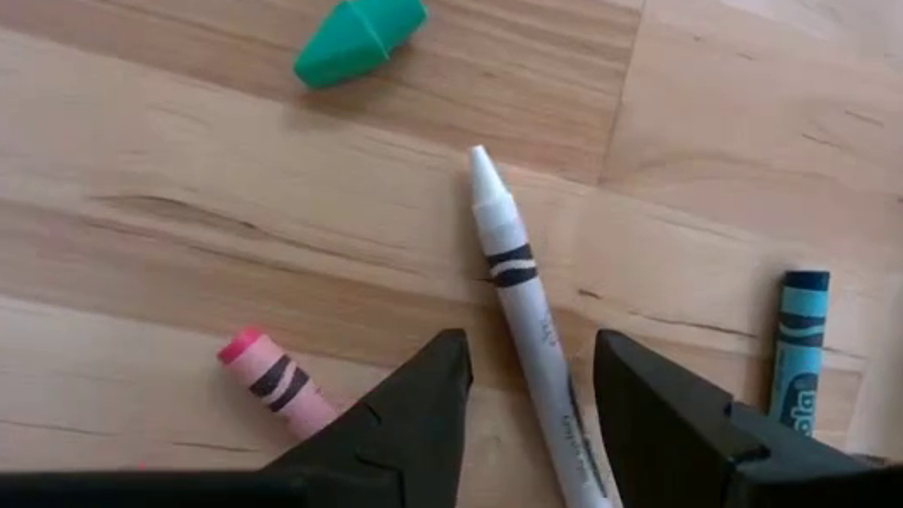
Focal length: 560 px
**What distance is the white paper-wrapped crayon at (527, 348) from the robot's fingertips in centimeters?**
~0.7 centimetres

**In the gripper frame, what is the left/right and up/down move toward the teal-blue crayon at (799, 353) in centimeters?**
5.5 centimetres right, 0.4 centimetres down

**Report the distance the teal-blue crayon at (799, 353) lies ahead of the fingertips along the gripper's heading. I need it in centimeters.**
~0.5 centimetres

**Side offset from my fingertips to the pink crayon at (277, 383) in centimeters?**
4.6 centimetres left

